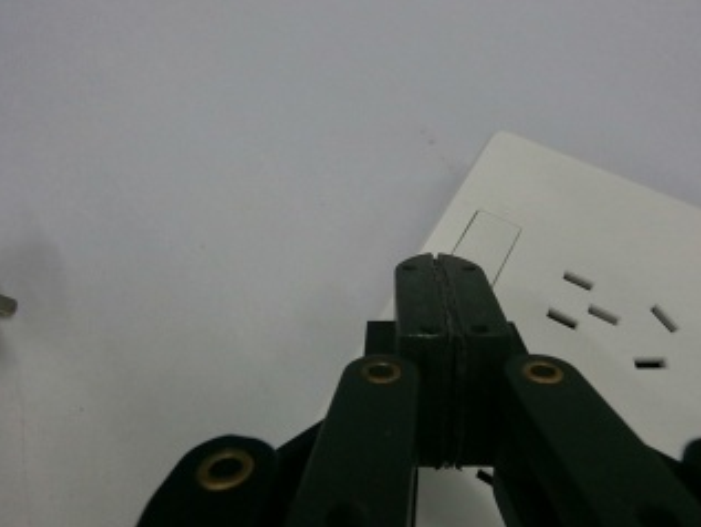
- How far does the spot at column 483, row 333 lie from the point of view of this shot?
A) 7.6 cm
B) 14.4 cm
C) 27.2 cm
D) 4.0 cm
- A)
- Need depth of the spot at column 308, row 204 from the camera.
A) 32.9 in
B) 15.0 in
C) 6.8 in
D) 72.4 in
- C)
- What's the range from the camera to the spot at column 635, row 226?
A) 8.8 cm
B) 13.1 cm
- B)
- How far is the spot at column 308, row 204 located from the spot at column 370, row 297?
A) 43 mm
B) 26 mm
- A)
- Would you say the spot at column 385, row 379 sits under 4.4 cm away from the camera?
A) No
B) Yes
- A)
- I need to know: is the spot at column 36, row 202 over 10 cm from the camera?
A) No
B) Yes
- B)
